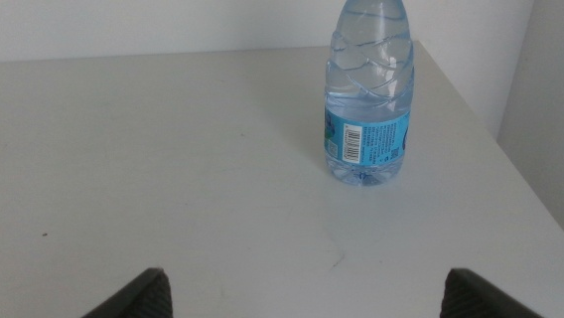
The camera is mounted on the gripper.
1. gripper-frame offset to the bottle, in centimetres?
5.2 cm right / 3.8 cm up / 21.6 cm forward.
